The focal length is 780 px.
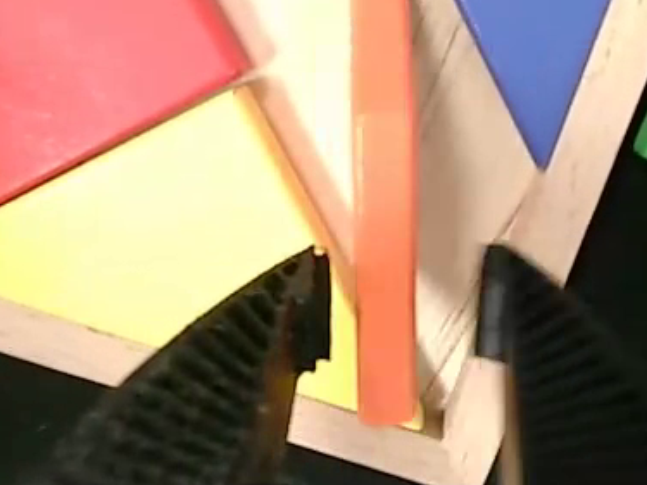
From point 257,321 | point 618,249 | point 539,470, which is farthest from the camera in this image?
point 618,249

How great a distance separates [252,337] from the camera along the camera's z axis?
0.363ft

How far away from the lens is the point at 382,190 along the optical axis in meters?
0.13

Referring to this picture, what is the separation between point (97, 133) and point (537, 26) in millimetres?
77

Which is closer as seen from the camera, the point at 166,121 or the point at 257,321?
the point at 257,321

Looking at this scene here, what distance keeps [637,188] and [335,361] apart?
6.3 cm

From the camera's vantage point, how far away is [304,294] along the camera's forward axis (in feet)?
0.39

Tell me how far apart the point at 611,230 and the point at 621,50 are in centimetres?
3.2

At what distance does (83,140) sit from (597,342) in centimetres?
9.2

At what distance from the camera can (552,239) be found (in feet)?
0.44

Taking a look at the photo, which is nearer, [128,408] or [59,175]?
[128,408]

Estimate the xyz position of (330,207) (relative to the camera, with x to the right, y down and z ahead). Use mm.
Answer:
(1, -6, 140)

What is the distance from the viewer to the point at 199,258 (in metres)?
0.14

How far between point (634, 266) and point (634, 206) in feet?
0.04

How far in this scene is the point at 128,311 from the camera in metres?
0.15

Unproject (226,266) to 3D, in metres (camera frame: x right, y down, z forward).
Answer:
(-0.017, 0.004, 0.145)

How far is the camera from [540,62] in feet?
0.41

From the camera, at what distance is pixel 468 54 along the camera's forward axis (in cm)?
12.8

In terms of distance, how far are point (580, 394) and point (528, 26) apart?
59 mm

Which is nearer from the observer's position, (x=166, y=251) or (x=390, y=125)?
(x=390, y=125)

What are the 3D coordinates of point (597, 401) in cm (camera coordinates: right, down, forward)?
(3.3, 1.9, 9.6)

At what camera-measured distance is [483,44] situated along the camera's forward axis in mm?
124

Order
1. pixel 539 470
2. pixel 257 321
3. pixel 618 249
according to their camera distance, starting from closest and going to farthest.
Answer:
pixel 539 470 < pixel 257 321 < pixel 618 249
